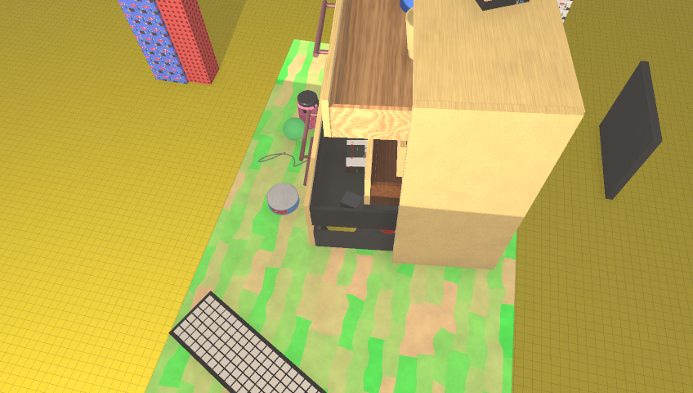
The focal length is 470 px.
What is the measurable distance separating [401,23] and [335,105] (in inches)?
12.95

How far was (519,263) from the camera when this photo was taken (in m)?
2.015

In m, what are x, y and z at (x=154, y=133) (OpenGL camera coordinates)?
(-1.004, 0.331, -2.457)

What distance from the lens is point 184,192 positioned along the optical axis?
2250mm

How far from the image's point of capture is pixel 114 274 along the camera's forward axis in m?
2.030

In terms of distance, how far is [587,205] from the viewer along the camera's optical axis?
7.087ft

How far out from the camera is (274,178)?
51.87 inches

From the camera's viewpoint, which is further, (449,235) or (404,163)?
(449,235)

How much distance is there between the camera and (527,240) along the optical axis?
207.3 cm

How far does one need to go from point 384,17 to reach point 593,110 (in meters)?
1.924

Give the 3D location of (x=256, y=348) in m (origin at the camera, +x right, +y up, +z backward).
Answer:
(-0.201, -0.338, -1.049)

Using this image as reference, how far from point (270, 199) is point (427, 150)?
1.869 feet

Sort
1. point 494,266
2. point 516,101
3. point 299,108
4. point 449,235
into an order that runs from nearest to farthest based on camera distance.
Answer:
point 516,101, point 449,235, point 494,266, point 299,108

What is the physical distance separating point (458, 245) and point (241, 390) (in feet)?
1.861

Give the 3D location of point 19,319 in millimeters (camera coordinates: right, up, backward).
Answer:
(-1343, -505, -1932)

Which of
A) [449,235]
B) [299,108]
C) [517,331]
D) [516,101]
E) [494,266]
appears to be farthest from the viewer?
[517,331]

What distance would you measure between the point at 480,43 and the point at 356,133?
0.252 m

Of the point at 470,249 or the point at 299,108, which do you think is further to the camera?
the point at 299,108

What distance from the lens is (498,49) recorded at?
0.772 m

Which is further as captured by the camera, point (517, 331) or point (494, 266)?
point (517, 331)

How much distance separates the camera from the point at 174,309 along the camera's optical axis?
1941 millimetres

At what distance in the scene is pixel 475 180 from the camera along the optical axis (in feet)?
2.788

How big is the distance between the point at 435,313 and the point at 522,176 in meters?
0.424
